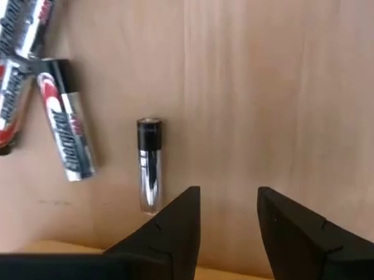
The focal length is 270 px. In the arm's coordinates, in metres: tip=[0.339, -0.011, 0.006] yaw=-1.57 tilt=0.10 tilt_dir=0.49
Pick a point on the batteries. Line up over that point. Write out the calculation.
Batteries: at (65, 124)
Spot straight below the gripper: (234, 189)
Gap right in the picture ~ -0.067 m
Gap up in the picture ~ 0.031 m
Picture right, in the arm's axes = (cos(yaw), sin(yaw)) = (cos(-1.57), sin(-1.57)) = (0.001, -1.000)
Picture up, in the arm's axes = (-sin(yaw), cos(yaw)) = (1.000, 0.001)
Move = gap right * picture right + gap up * picture up = -0.067 * (0.001, -1.000) + 0.031 * (1.000, 0.001) = (0.031, 0.067) m
Target = tip + move = (0.339, -0.011) + (0.031, 0.067) = (0.370, 0.056) m
Distance to move = sqrt(0.031**2 + 0.067**2) = 0.074 m
Lined up to begin with (within 0.02 m)? 0.074 >= 0.02, so no
